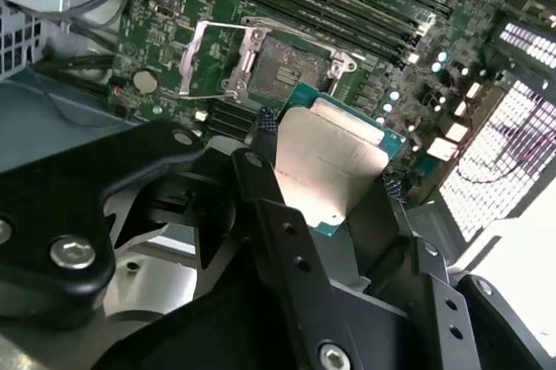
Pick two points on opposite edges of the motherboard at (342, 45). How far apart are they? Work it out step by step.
Actual size ~ 30.4 cm
Opposite edges: (118, 45), (482, 45)
Apparent size = 482 - 118 = 364 px
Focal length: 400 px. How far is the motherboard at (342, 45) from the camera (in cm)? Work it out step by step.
Depth = focal length * actual size / apparent size = 400 * 30.4 / 364 = 33.4 cm
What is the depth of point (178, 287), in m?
0.437
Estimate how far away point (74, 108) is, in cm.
34.8
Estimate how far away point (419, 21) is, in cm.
31.9
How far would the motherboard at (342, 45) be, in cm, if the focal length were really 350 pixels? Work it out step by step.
Depth = focal length * actual size / apparent size = 350 * 30.4 / 364 = 29.2 cm
